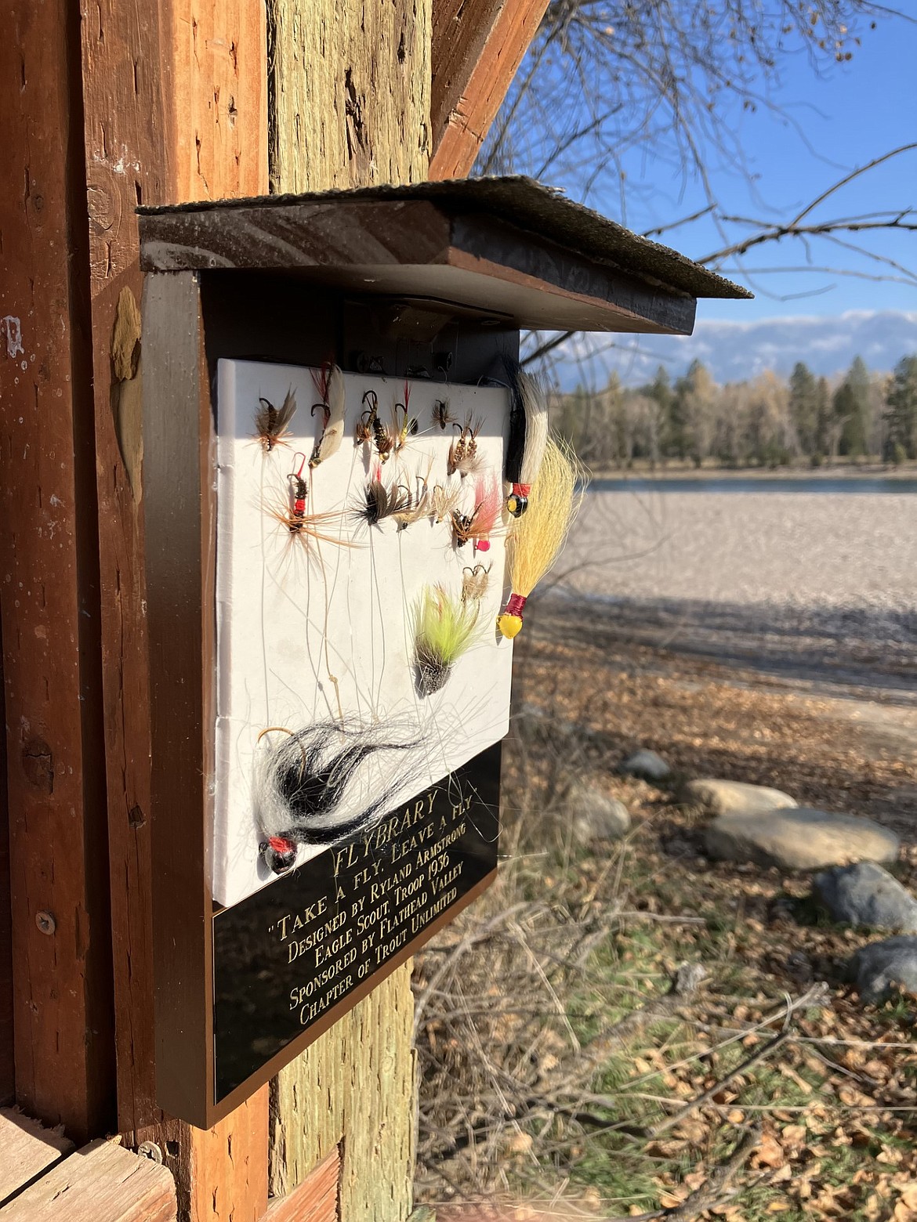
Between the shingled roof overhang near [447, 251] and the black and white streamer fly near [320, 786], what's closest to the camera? The shingled roof overhang
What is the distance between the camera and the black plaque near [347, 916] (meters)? 0.530 metres
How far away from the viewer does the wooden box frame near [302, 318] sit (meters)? 0.461 metres
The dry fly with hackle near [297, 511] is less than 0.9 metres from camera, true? Yes
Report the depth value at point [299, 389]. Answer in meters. 0.451 metres
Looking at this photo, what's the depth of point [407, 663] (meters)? 0.540 metres
